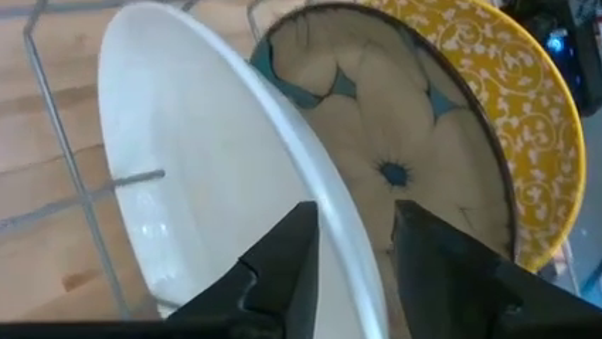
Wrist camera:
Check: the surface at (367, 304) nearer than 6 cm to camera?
nope
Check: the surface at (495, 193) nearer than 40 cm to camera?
yep
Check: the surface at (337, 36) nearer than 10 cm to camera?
nope
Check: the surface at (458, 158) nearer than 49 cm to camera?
yep
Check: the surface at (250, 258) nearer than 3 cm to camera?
nope
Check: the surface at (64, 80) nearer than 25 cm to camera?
nope
